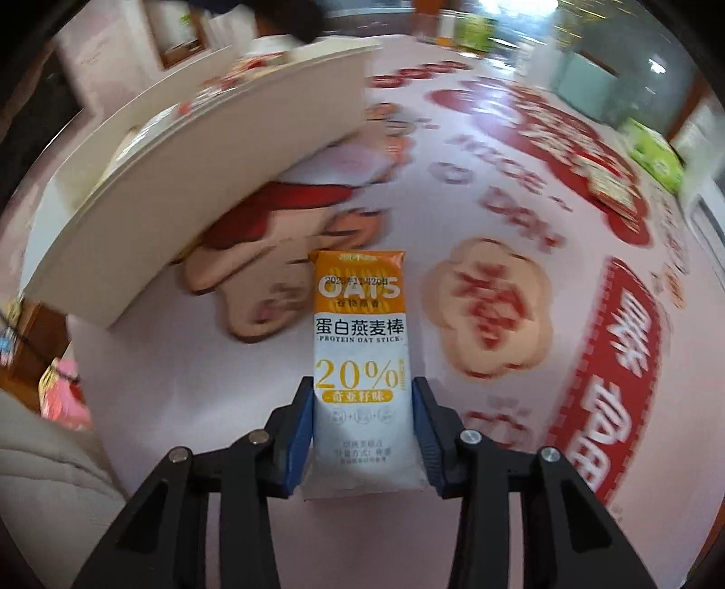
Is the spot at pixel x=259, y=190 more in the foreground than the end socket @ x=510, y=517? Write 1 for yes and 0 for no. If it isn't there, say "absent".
absent
Where in the image do you see a white box, and how far from the camera (in inches)? If it isn't there, say "absent".
x=181, y=181, 5 inches
